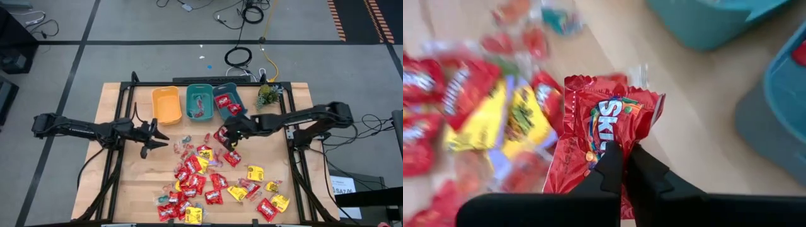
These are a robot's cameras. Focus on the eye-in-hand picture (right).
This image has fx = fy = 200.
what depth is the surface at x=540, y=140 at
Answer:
Around 0.197 m
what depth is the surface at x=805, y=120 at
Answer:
Around 0.179 m
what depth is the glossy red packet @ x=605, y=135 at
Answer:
Around 0.104 m
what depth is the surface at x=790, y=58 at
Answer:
Around 0.194 m
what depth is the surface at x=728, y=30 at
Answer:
Around 0.166 m
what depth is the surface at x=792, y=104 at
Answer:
Around 0.184 m
